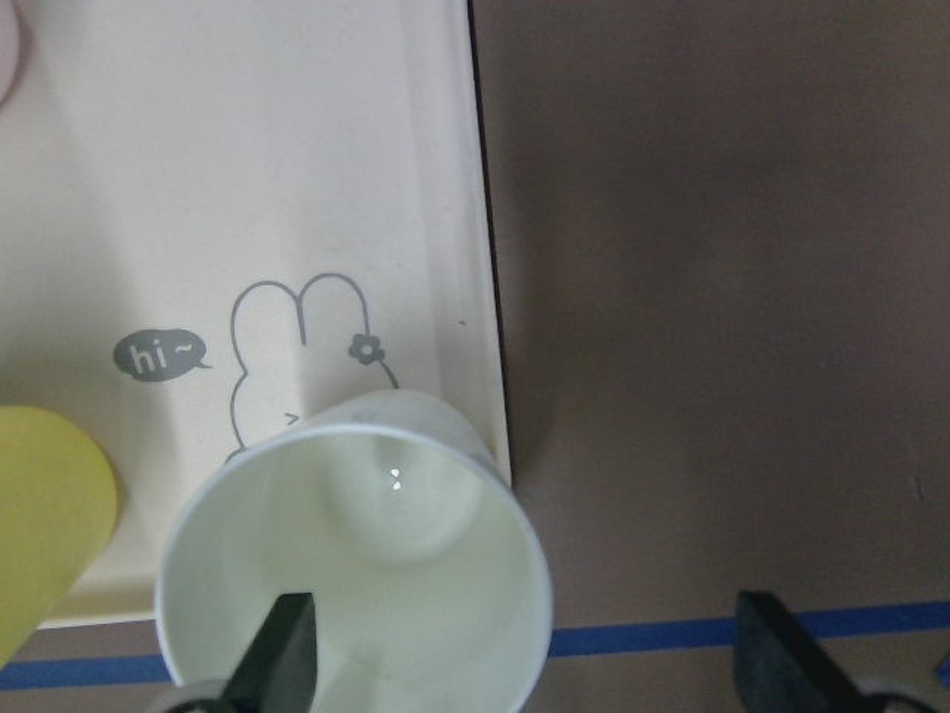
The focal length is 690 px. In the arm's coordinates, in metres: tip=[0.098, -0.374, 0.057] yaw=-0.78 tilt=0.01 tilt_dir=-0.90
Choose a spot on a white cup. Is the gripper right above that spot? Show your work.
White cup: pixel (377, 508)
Going straight down, the gripper lands at: (532, 606)
Gap right in the image: about -0.045 m
Gap up in the image: about 0.004 m
Image right, in the arm's axes = (cos(yaw), sin(yaw)) = (cos(-0.78), sin(-0.78)) = (0.711, -0.703)
Image up, in the arm's axes = (-sin(yaw), cos(yaw)) = (0.703, 0.711)
Move = gap right * image right + gap up * image up = -0.045 * (0.711, -0.703) + 0.004 * (0.703, 0.711) = (-0.029, 0.034) m
Goal = tip + move = (0.098, -0.374) + (-0.029, 0.034) = (0.069, -0.340) m
Length of the move = sqrt((-0.029)^2 + 0.034^2) = 0.045 m
Lined up (within 0.02 m)? 0.045 >= 0.02, so no
